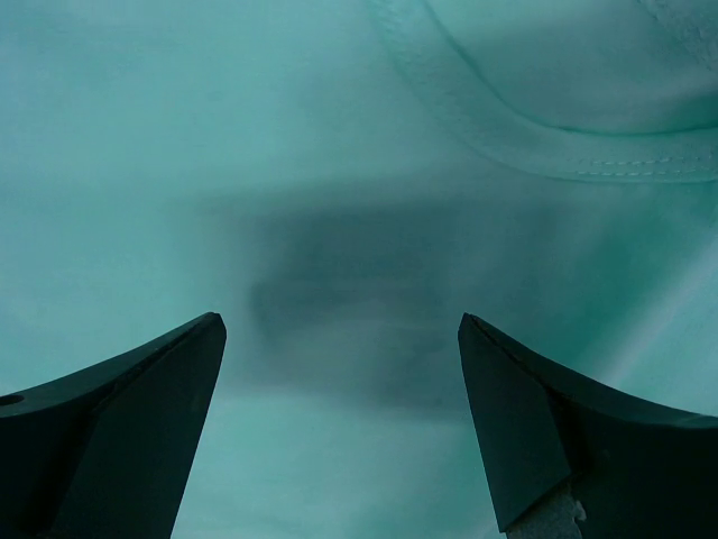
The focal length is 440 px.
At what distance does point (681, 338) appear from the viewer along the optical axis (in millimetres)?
166

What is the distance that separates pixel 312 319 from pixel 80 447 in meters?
0.110

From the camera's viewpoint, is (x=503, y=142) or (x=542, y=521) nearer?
(x=542, y=521)

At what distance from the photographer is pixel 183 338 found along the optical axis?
11.6 cm

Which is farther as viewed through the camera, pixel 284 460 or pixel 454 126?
pixel 284 460

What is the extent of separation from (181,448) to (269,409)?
9.1 centimetres

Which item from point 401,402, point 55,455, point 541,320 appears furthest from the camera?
point 401,402

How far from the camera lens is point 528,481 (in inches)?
3.57

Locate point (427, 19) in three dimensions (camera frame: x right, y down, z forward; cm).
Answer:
(2.0, -7.6, 12.8)

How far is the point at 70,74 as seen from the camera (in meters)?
0.147

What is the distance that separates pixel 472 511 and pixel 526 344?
104 mm

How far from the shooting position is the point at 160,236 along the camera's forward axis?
6.70 inches

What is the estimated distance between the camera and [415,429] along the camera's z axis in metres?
0.200

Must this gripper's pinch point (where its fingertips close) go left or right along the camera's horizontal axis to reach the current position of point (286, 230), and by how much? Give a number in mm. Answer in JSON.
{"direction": "left", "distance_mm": 21}

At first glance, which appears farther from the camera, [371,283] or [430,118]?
[371,283]

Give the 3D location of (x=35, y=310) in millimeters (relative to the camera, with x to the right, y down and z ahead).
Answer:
(-144, 15, 193)

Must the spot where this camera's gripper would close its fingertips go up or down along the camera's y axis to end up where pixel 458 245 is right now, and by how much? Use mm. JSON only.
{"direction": "up", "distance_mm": 28}

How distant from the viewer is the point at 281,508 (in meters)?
0.235

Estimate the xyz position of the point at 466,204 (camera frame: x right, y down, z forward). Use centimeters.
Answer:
(3.7, -2.5, 15.2)

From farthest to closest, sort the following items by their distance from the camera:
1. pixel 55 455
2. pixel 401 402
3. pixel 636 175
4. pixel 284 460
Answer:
pixel 284 460, pixel 401 402, pixel 636 175, pixel 55 455

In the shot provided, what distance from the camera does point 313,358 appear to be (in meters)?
0.188

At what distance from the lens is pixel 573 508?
2.85 inches

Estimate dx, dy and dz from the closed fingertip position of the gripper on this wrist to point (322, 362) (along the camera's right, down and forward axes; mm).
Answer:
(-9, 20, 39)

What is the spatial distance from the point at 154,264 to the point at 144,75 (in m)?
0.070

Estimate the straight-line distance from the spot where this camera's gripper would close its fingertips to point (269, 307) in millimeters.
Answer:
42

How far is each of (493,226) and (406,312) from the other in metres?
0.047

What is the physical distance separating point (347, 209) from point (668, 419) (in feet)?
0.376
